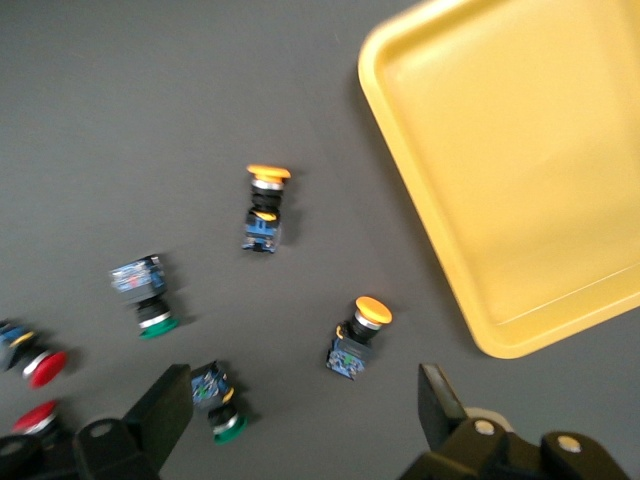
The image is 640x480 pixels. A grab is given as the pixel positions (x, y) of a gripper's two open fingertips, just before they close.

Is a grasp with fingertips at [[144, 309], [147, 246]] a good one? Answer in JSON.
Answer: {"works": false, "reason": "finger_hits_object"}

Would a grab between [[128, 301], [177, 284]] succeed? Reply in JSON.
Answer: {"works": true}

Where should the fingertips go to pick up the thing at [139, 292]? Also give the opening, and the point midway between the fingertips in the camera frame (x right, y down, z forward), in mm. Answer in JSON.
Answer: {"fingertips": [[115, 301], [188, 283]], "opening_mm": 81, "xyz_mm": [-176, 52, 397]}

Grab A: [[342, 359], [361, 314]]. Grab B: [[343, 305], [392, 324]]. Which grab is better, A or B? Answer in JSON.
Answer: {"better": "B", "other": "too_narrow"}

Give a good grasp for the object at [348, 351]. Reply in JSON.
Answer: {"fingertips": [[329, 320], [379, 344]]}

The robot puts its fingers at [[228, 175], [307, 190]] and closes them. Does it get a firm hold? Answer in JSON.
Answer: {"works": true}

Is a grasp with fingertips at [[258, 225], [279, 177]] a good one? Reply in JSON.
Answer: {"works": false, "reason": "too_narrow"}

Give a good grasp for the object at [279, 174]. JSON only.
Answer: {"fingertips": [[241, 204], [292, 211]]}

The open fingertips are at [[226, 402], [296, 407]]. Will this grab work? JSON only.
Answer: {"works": false, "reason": "finger_hits_object"}

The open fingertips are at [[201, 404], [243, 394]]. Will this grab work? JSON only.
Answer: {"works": true}

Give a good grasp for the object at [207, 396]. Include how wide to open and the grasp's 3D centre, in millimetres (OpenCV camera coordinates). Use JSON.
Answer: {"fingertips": [[200, 412], [255, 400]], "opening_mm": 65, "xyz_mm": [-105, 182, 424]}

